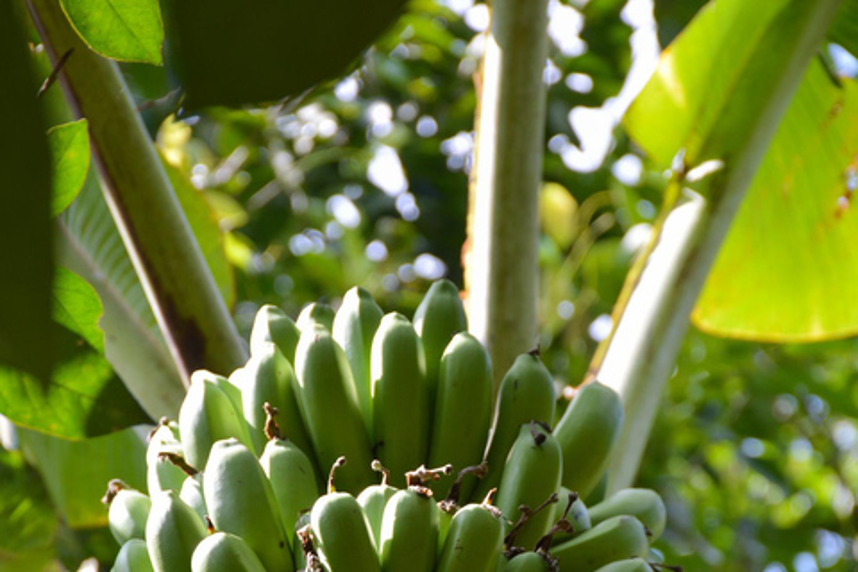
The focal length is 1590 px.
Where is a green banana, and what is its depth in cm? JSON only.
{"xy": [399, 397], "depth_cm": 106.5}
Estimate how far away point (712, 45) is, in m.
1.40
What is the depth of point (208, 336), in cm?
115.8
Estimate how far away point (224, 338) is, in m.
1.16
